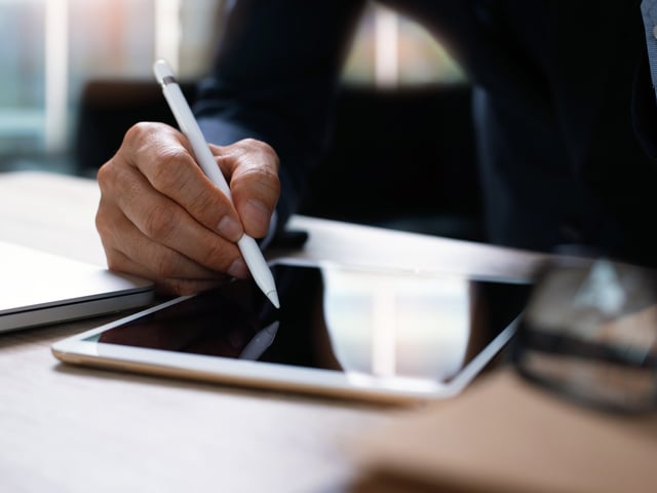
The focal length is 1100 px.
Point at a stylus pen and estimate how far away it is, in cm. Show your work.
Location: (213, 173)
Edges: (157, 62), (278, 306)
Apparent size = √((278 - 157)² + (306 - 62)²) = 272 px
Physical size ≈ 17.3 cm
Distance from the camera = focal length × physical size / apparent size = 1100 × 17.3 / 272 = 70.0 cm
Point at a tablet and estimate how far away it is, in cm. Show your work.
Location: (319, 334)
Edges: (52, 346), (512, 326)
Apparent size = √((512 - 52)² + (346 - 326)²) = 460 px
Physical size ≈ 23.8 cm
Distance from the camera = focal length × physical size / apparent size = 1100 × 23.8 / 460 = 56.9 cm
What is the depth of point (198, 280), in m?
0.69
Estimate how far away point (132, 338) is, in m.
0.57
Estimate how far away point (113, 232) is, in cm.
70.3
